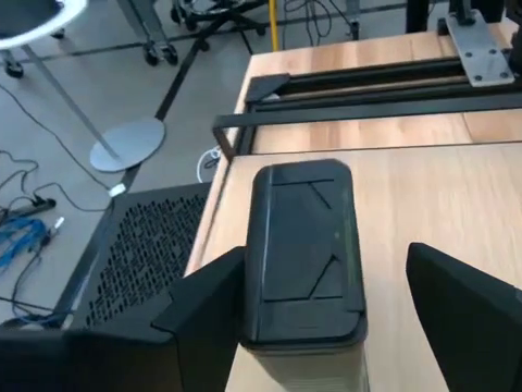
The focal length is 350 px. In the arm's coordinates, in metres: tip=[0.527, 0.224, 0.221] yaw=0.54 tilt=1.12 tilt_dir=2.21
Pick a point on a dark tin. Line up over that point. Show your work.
Dark tin: at (305, 256)
Spot straight below the gripper: (334, 261)
Error right in the image: about -0.004 m
Error up in the image: about -0.011 m
Image right, in the arm's axes = (cos(yaw), sin(yaw)) = (cos(0.54), sin(0.54)) = (0.858, 0.514)
Image up, in the arm's axes = (-sin(yaw), cos(yaw)) = (-0.514, 0.858)
Move = error right * image right + error up * image up = -0.004 * (0.858, 0.514) + (-0.011) * (-0.514, 0.858) = (0.002, -0.011) m
Target = tip + move = (0.527, 0.224) + (0.002, -0.011) = (0.529, 0.213) m
Distance to move = sqrt(0.002^2 + (-0.011)^2) = 0.011 m
Lined up before the move (within 0.02 m)? 0.011 < 0.02, so yes
